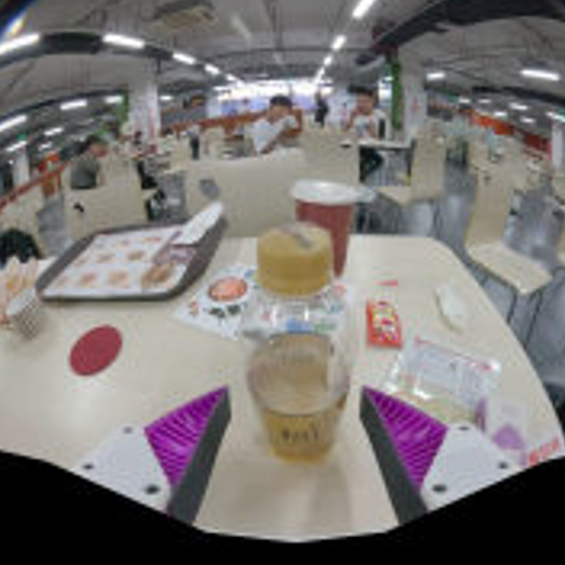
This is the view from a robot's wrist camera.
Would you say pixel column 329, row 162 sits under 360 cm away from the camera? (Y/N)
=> Y.
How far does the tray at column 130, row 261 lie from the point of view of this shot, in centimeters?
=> Approx. 47.6 cm.
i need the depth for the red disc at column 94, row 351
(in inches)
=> Approx. 11.8 in.
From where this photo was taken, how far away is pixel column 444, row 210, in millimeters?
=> Approx. 2860 mm.
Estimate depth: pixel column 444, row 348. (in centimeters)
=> Approx. 27.1 cm.
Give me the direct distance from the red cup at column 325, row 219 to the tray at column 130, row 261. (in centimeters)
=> Approx. 37.0 cm.
